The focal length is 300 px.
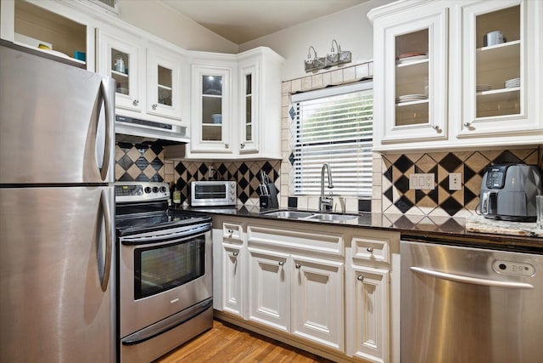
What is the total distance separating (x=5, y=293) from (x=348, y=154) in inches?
90.9

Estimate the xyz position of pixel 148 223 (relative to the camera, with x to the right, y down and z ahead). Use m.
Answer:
(-0.83, 0.28, 1.99)

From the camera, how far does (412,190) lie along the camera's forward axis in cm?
217

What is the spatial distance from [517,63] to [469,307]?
1.30 metres

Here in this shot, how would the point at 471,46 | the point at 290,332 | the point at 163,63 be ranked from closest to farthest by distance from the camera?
the point at 471,46, the point at 290,332, the point at 163,63

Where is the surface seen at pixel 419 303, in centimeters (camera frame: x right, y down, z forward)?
(76, 63, 153)

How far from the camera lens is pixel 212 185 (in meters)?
2.80

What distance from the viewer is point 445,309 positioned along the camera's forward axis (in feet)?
4.78

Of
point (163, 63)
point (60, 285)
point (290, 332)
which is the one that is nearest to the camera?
point (60, 285)

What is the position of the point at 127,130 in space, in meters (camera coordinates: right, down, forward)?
(-1.02, -0.36, 2.09)

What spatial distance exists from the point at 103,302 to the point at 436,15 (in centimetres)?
251

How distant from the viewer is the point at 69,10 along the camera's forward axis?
1.81m

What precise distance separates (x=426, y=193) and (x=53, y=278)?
228 cm

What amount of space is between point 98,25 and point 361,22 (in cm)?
195

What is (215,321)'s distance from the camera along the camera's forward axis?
2436 millimetres

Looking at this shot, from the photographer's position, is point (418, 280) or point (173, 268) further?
point (173, 268)

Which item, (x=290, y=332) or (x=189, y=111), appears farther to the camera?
(x=189, y=111)

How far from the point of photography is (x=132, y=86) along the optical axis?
85.0 inches

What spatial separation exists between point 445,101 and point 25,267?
91.7 inches

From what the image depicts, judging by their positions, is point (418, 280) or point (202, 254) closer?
point (418, 280)

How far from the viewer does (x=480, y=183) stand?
194cm

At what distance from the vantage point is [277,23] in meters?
2.75

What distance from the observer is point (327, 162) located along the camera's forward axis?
2.64m
